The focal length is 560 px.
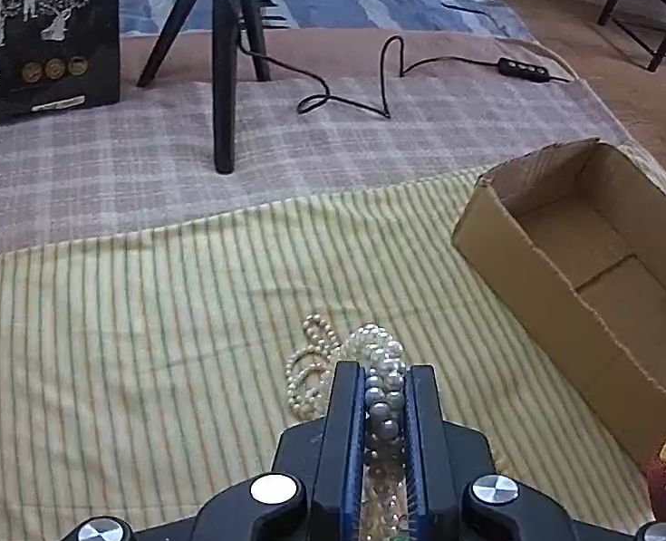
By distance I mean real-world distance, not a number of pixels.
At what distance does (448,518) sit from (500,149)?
0.474m

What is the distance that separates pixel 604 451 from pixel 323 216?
0.819 ft

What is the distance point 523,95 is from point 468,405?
399 mm

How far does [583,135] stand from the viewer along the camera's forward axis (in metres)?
0.553

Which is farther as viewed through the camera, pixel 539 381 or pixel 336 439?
pixel 539 381

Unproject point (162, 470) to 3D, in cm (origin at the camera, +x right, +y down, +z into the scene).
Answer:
(-8.8, 10.2, 26.3)

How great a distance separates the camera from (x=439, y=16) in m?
0.713

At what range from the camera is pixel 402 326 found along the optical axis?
1.148ft

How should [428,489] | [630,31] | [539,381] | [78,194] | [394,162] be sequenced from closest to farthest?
[428,489] < [539,381] < [78,194] < [394,162] < [630,31]

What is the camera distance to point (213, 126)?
16.31 inches

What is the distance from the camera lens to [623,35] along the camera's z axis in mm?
1786

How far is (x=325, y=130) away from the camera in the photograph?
1.526 feet

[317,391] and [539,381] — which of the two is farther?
[539,381]

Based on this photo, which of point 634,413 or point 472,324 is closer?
point 634,413

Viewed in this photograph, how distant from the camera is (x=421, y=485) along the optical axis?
8.2 cm

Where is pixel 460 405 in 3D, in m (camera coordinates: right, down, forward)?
(0.075, 0.081, 0.319)

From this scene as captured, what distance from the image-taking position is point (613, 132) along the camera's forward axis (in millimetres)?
568

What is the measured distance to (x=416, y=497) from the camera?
7.9cm

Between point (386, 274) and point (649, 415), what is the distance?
19.4 centimetres

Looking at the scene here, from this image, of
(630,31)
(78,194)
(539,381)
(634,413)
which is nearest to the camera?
(634,413)

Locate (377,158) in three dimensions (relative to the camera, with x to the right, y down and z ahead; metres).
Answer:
(0.036, -0.093, 0.454)

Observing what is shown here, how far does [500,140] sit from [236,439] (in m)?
0.378

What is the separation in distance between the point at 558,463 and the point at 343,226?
0.704 feet
